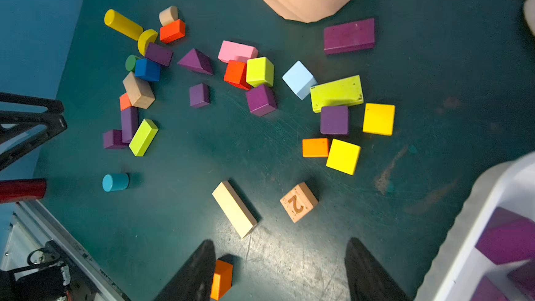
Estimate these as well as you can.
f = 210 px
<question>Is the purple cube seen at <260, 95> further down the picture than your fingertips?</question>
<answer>No.</answer>
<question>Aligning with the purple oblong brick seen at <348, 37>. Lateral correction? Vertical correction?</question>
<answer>Shift it 8.6 centimeters to the right and 7.5 centimeters up.</answer>
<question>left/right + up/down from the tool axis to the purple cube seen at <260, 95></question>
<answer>Just 2.3 centimeters to the left and 1.0 centimeters up.</answer>
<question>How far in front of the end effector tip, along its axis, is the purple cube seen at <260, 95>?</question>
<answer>I'd say 20.7 centimeters.</answer>
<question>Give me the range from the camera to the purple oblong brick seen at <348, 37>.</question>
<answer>Around 25.3 centimeters.</answer>
